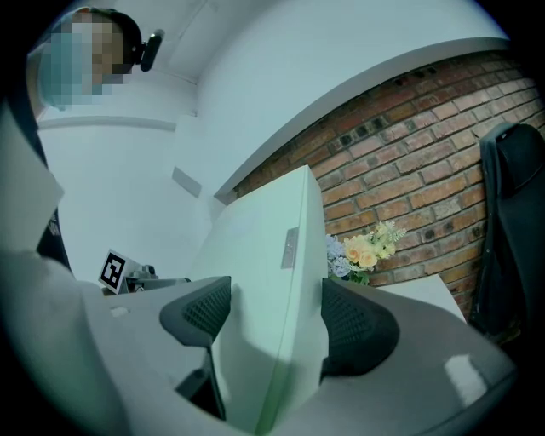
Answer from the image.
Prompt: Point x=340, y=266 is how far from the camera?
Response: about 10.3 in

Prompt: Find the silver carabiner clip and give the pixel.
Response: silver carabiner clip not found

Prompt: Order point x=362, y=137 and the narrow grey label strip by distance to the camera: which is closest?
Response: the narrow grey label strip

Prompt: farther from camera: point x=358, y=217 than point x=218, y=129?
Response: no

